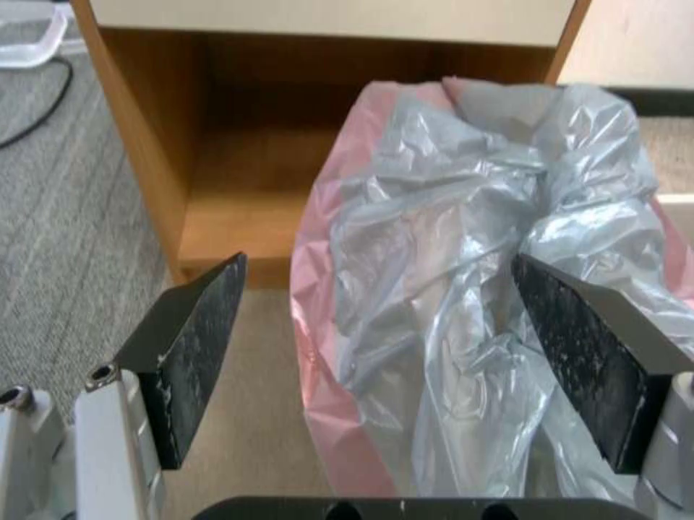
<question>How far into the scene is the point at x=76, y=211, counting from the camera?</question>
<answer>520 mm, roughly.</answer>
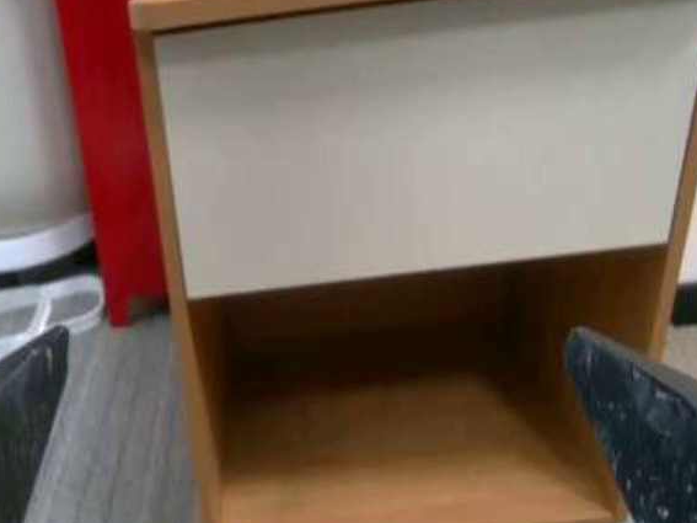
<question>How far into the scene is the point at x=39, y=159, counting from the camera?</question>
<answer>959 mm, roughly.</answer>
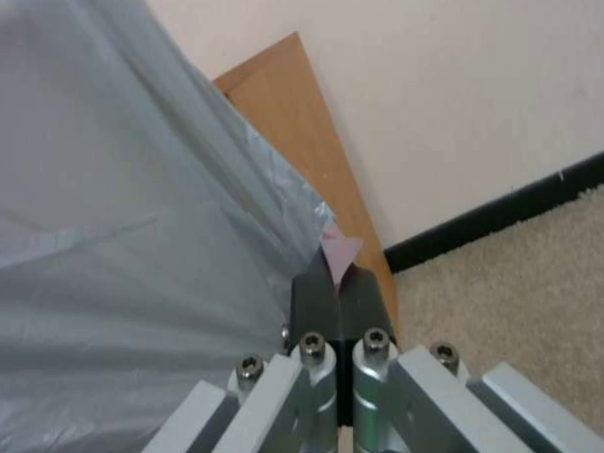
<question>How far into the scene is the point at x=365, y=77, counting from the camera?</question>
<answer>617 mm, roughly.</answer>
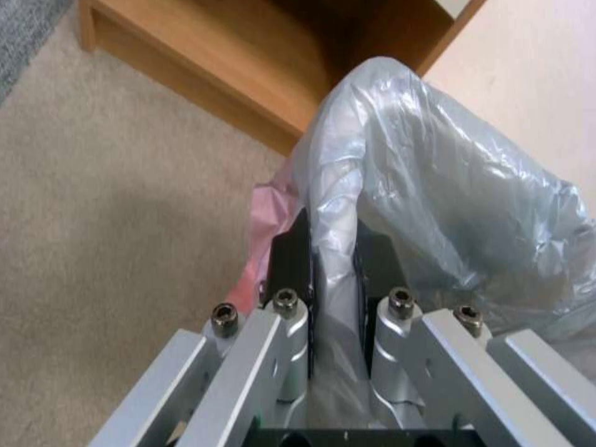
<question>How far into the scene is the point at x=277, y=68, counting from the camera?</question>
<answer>478 mm, roughly.</answer>
